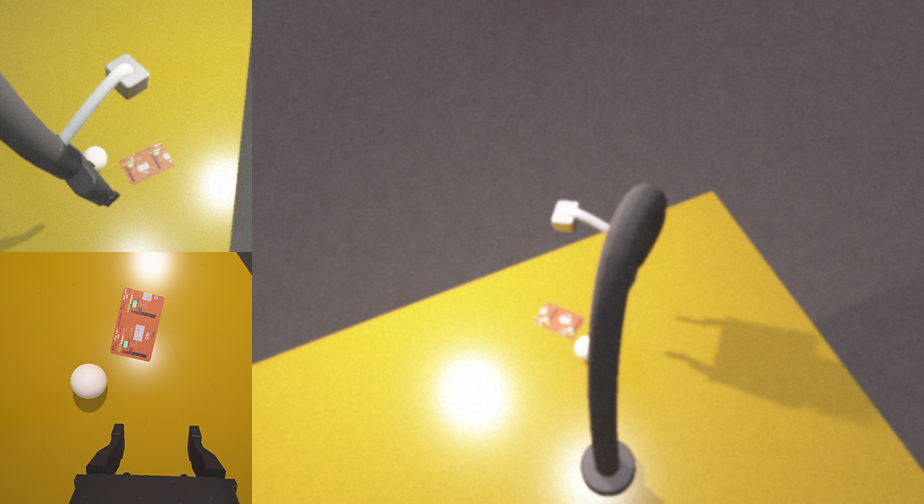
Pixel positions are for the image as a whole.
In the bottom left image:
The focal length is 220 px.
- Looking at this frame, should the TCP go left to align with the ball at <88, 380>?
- Yes
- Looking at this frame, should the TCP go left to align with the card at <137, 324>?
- Yes
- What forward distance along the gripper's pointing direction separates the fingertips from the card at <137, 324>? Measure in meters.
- About 0.138 meters
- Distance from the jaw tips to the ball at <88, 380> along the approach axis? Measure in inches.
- About 2.9 inches
